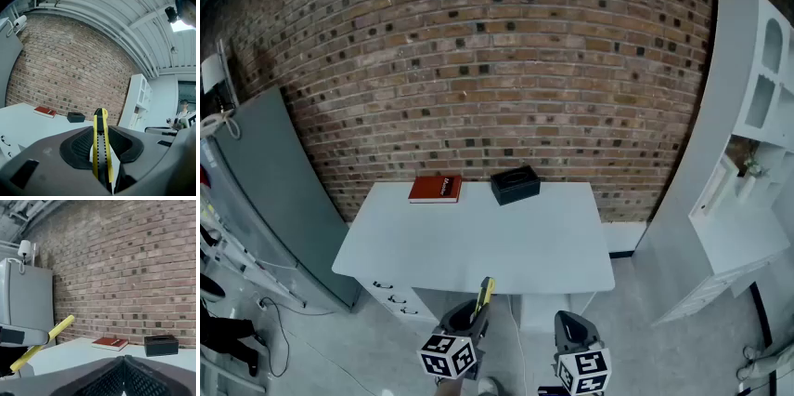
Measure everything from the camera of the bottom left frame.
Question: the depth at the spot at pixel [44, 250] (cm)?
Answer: 171.5 cm

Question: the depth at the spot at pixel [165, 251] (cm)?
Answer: 74.9 cm

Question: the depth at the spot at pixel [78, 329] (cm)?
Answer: 127.8 cm

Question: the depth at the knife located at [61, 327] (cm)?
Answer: 23.8 cm

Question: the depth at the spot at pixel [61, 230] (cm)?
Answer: 148.7 cm

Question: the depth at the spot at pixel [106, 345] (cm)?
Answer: 87.1 cm

